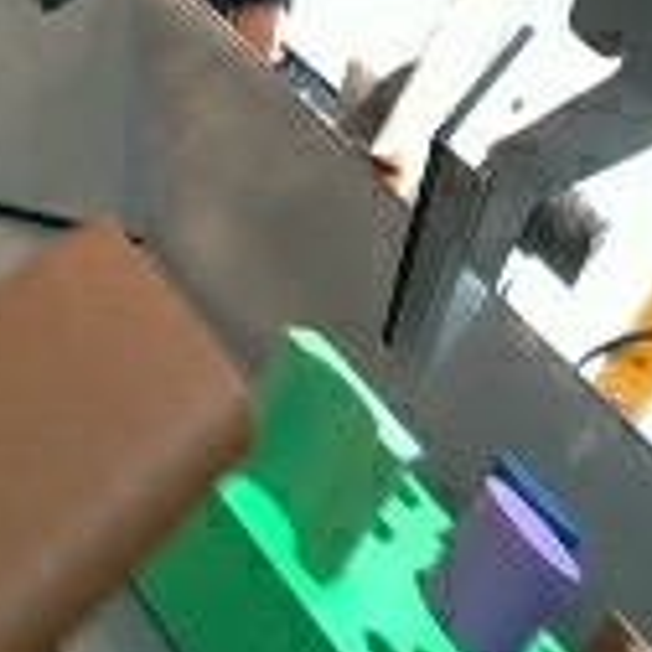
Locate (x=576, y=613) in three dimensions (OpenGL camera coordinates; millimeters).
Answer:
(155, -136, -547)

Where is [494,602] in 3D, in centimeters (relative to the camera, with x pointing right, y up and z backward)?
(7.2, -9.0, -37.2)

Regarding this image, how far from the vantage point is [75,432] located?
17.4 centimetres

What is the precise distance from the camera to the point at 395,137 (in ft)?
2.17

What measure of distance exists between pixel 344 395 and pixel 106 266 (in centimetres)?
15.3

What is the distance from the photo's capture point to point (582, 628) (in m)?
0.55

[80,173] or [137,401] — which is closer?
[137,401]

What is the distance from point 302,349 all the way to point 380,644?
0.304ft

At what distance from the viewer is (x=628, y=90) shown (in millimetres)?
93

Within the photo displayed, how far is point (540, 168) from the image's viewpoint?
0.11 meters

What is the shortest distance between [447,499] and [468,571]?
19.2 cm

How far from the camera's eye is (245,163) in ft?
2.07

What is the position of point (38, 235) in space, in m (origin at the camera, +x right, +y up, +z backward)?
(-0.186, 0.044, -0.502)

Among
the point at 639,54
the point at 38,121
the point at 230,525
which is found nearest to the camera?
the point at 639,54

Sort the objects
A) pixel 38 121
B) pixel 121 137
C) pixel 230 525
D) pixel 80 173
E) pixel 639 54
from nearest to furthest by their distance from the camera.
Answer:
pixel 639 54, pixel 230 525, pixel 38 121, pixel 80 173, pixel 121 137

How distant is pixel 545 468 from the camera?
56.4 centimetres

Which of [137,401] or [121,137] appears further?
[121,137]

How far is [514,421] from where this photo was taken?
22.46 inches

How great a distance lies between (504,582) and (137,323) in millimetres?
230

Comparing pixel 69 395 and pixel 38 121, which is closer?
pixel 69 395

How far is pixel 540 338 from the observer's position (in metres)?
0.58

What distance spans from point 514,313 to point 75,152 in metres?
0.32
